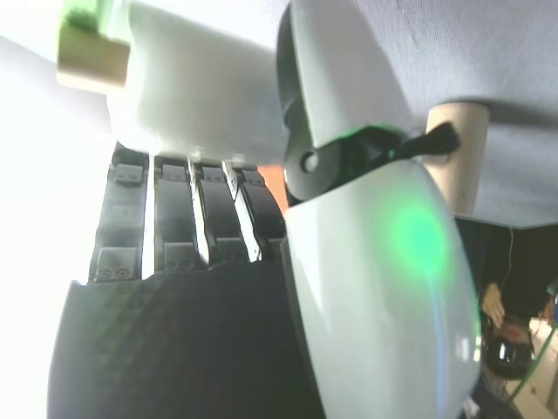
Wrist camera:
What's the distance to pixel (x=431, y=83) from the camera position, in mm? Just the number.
165
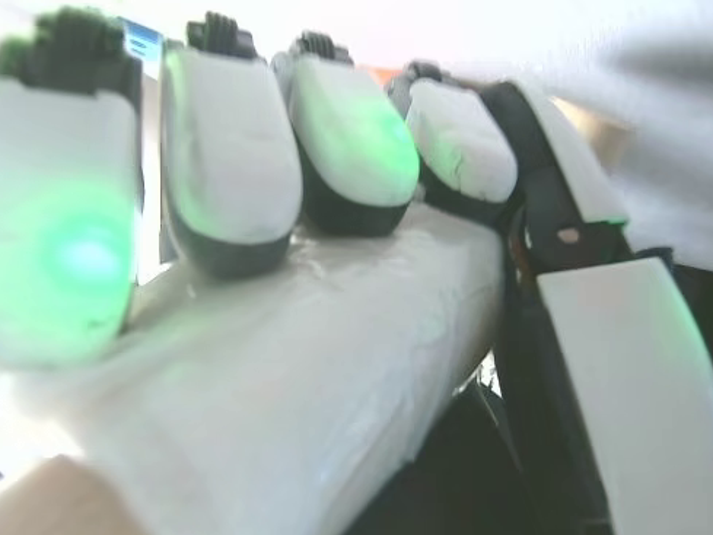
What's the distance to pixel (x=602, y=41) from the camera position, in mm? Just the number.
171
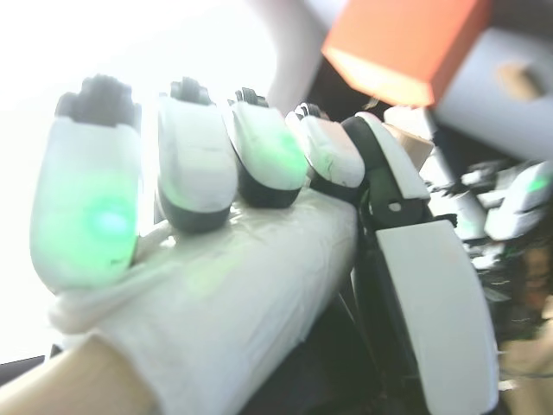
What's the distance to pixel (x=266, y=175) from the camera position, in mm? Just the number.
69
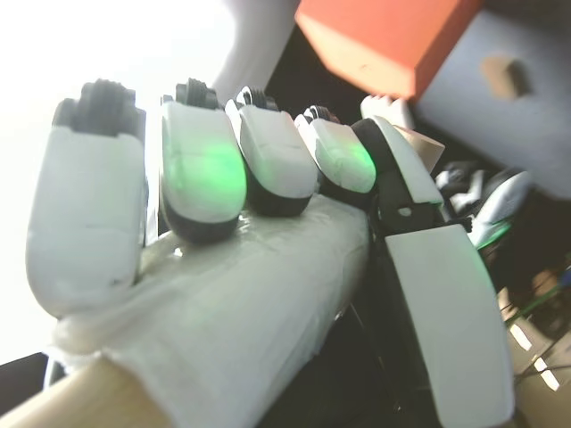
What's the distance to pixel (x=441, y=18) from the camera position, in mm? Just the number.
175
